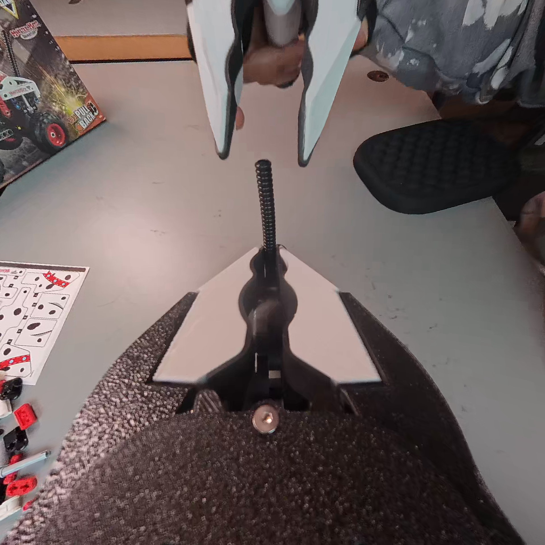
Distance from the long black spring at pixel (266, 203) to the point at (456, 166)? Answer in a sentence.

The distance of the point at (456, 166) from the long black spring at pixel (266, 203) is about 272 millimetres.

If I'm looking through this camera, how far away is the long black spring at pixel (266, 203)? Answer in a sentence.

The long black spring at pixel (266, 203) appears at a camera distance of 117 millimetres.

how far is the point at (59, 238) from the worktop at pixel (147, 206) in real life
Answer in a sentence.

The worktop at pixel (147, 206) and the point at (59, 238) are 95 millimetres apart.

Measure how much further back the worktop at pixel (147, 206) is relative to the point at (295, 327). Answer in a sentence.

The camera's distance to the worktop at pixel (147, 206) is greater than its distance to the point at (295, 327) by 185 millimetres.

